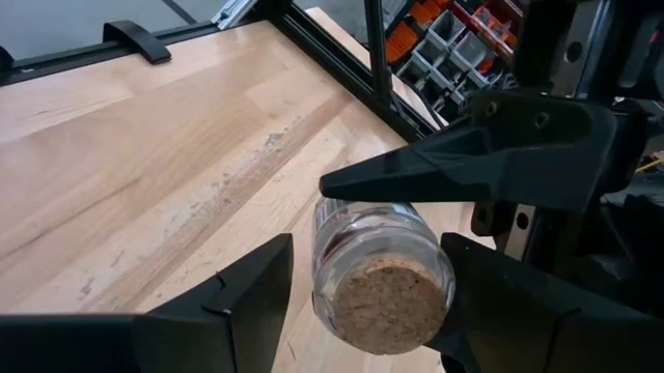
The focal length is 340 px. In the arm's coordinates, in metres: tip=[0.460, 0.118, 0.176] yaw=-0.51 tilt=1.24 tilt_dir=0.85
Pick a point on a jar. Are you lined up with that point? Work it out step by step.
Jar: pixel (384, 274)
Where the gripper would land if lowered straight down: (365, 244)
Error right in the image ≈ -0.008 m (as if seen from straight overhead; perspective puts the point's pixel right of the landing spot)
Error up in the image ≈ -0.023 m
Image right, in the arm's axes = (cos(yaw), sin(yaw)) = (cos(-0.51), sin(-0.51)) = (0.873, -0.488)
Image up, in the arm's axes = (-sin(yaw), cos(yaw)) = (0.488, 0.873)
Move = error right * image right + error up * image up = -0.008 * (0.873, -0.488) + (-0.023) * (0.488, 0.873) = (-0.018, -0.016) m
Goal = tip + move = (0.460, 0.118) + (-0.018, -0.016) = (0.442, 0.102) m
Distance to move = sqrt((-0.018)^2 + (-0.016)^2) = 0.024 m
Lined up (within 0.02 m)? 0.024 >= 0.02, so no
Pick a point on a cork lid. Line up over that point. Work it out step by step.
Cork lid: pixel (388, 304)
Where the gripper would land if lowered straight down: (365, 244)
Error right in the image ≈ -0.002 m
Error up in the image ≈ -0.027 m
Image right, in the arm's axes = (cos(yaw), sin(yaw)) = (cos(-0.51), sin(-0.51)) = (0.873, -0.488)
Image up, in the arm's axes = (-sin(yaw), cos(yaw)) = (0.488, 0.873)
Move = error right * image right + error up * image up = -0.002 * (0.873, -0.488) + (-0.027) * (0.488, 0.873) = (-0.015, -0.023) m
Goal = tip + move = (0.460, 0.118) + (-0.015, -0.023) = (0.445, 0.095) m
Distance to move = sqrt((-0.015)^2 + (-0.023)^2) = 0.027 m
Lined up before the move (within 0.02 m)? 0.027 >= 0.02, so no
